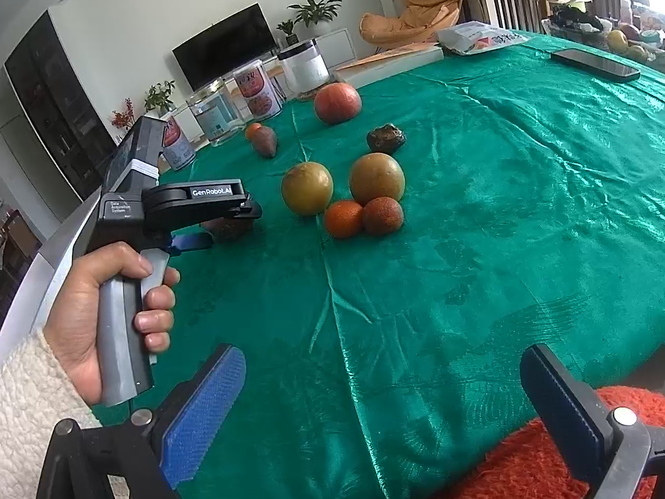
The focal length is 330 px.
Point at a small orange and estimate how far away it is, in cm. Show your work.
Position in the image: (342, 219)
Edge pixels: (323, 219), (362, 219)
Apparent span = 362 - 323 = 39 px
Actual span ≈ 3.3 cm
Distance = focal length · actual span / apparent span = 330 · 3.3 / 39 = 27.9 cm
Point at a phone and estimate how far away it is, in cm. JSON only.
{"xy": [615, 71], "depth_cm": 35.4}
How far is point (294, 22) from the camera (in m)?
2.258
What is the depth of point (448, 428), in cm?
15.0
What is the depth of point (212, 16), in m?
2.011
